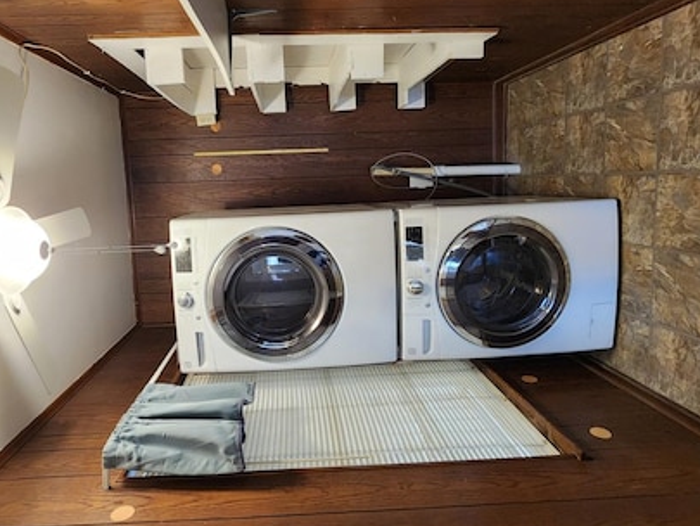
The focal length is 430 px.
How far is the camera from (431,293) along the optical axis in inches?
69.6

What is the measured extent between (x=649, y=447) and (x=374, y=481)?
35.1 inches

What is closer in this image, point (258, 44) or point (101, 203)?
point (258, 44)

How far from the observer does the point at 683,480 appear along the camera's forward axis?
137 centimetres

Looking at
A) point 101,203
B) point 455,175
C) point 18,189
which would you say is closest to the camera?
point 18,189

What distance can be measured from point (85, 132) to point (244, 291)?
1.14 meters

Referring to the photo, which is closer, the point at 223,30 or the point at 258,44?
the point at 223,30

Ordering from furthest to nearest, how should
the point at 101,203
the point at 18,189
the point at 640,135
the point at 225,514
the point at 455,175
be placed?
the point at 455,175 > the point at 101,203 > the point at 640,135 > the point at 18,189 > the point at 225,514

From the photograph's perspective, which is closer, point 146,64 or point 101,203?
point 146,64

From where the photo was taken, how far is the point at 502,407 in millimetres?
1692

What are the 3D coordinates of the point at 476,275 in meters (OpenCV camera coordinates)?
(0.50, 0.04, 1.83)

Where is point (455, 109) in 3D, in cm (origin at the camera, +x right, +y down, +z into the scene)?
(60, -91, 255)

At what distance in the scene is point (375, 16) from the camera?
1.48 meters

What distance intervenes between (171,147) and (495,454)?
7.03 feet

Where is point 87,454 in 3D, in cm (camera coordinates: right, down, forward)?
(-88, 63, 136)

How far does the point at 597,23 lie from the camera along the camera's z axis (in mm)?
1698

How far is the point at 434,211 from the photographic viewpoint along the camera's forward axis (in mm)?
1732

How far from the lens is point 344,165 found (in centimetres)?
249

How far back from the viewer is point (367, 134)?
2.48 m

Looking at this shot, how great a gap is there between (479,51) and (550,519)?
5.33 feet

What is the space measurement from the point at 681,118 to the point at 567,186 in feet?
1.99

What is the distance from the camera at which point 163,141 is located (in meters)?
2.31

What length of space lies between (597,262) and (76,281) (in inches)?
86.8
